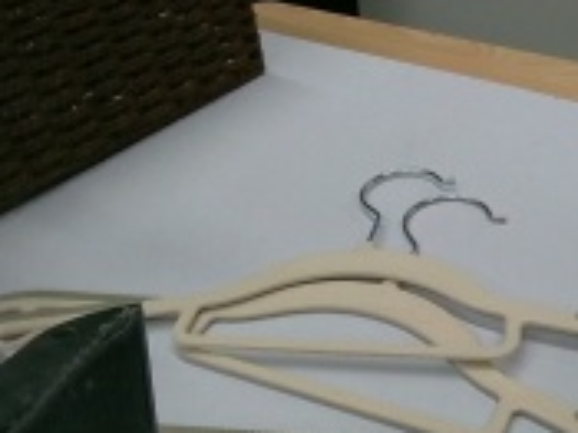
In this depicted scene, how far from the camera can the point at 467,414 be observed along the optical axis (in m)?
0.27

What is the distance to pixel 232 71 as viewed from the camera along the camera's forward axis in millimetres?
545

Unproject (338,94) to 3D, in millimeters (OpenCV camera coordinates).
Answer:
(37, -86, 519)

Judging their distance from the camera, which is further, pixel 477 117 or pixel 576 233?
pixel 477 117

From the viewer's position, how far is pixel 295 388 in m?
0.30

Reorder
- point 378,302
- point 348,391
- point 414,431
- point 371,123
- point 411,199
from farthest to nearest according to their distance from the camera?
point 371,123 > point 411,199 > point 378,302 > point 348,391 > point 414,431

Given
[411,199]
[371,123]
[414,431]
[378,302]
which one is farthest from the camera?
[371,123]

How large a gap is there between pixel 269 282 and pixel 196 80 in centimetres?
21.7

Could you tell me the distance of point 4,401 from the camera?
0.236 feet

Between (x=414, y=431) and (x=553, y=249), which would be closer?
(x=414, y=431)

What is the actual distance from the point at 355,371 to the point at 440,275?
69mm

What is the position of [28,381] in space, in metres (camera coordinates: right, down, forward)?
(-0.025, 0.017, 0.075)

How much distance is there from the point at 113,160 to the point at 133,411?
42.4 cm

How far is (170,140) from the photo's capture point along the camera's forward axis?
507mm

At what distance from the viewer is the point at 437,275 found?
13.26 inches

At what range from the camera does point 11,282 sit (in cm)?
40.4

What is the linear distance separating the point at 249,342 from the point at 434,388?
0.09m

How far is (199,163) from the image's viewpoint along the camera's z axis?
47.2cm

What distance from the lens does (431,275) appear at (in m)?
0.34

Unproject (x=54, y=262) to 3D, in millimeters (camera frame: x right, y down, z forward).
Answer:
(-123, 26, 412)

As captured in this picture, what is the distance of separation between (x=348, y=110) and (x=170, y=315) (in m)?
0.21

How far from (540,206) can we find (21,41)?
0.30 m

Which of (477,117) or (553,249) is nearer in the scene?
(553,249)
